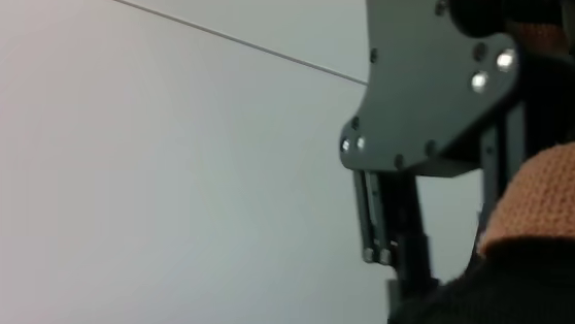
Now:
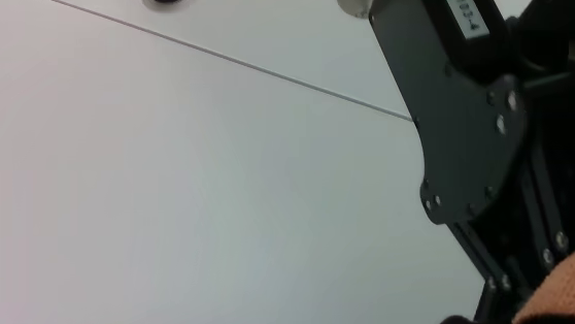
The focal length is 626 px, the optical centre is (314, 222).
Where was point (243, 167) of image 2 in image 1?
[222, 137]
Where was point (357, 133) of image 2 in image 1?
[338, 102]
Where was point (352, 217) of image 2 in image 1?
[334, 187]
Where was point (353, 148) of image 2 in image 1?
[335, 117]
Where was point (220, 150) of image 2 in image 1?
[197, 119]
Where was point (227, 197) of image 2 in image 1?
[205, 168]
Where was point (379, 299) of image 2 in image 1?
[361, 271]
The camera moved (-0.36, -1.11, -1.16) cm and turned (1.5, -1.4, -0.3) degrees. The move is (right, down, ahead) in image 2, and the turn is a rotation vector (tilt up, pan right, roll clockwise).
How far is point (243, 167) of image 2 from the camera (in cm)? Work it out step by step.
Match in image 1: (222, 137)
Lens distortion: small
Corrected for the turn = (222, 137) rotated by (-1.5, 1.4, 0.3) degrees = (238, 153)
Disparity in y = 153 - 167 = -14 px
Pixels from centre = 153 - 222 = -69 px
Depth = (focal length × move down - pixels from centre × move ahead) / disparity = (626 × (-1.11) - (-69) × (-1.16)) / (-14) = (-694.86 - 80.04) / (-14) = -774.9 / (-14) = 55.4 cm
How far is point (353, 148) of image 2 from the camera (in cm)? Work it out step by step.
Match in image 1: (335, 117)
Lens distortion: small
Corrected for the turn = (335, 117) rotated by (-1.5, 1.4, 0.3) degrees = (351, 134)
Disparity in y = 134 - 148 = -14 px
Pixels from centre = 134 - 222 = -88 px
Depth = (focal length × move down - pixels from centre × move ahead) / disparity = (626 × (-1.11) - (-88) × (-1.16)) / (-14) = (-694.86 - 102.08) / (-14) = -796.94 / (-14) = 56.9 cm
